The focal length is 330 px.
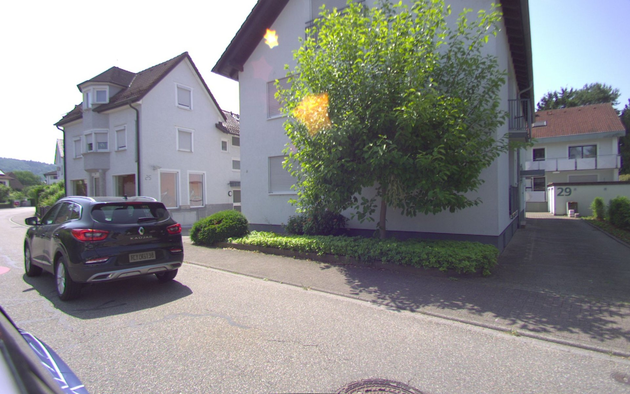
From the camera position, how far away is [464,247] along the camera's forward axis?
648cm

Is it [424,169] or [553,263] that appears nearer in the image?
[424,169]

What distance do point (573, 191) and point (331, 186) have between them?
996 inches

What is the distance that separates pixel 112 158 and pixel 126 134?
191 centimetres

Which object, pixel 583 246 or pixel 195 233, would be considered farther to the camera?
pixel 583 246

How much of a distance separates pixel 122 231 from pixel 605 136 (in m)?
37.3

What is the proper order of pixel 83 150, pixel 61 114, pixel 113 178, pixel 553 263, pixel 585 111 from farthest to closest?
pixel 585 111 > pixel 61 114 > pixel 83 150 > pixel 113 178 > pixel 553 263

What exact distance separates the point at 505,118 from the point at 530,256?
331 cm

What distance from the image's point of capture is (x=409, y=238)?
24.5 feet

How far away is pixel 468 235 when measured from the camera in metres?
8.33

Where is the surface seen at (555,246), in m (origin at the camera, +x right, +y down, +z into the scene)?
(7.09, 1.41, 9.46)

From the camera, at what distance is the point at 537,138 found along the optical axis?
20.3 feet

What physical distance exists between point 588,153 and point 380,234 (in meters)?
32.2

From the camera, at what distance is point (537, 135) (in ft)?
20.3

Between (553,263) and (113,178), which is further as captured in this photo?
(113,178)

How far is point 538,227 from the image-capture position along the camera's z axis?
14.6 m

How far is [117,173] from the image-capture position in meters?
18.9

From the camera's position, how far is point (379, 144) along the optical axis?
6.30 meters

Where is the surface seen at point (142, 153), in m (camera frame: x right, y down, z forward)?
(-8.99, -2.19, 17.56)

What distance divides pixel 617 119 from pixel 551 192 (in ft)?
33.7

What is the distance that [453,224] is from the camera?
8505 millimetres

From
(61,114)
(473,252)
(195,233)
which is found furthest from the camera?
(61,114)

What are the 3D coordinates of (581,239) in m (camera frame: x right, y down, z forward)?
(9.07, 1.41, 10.94)
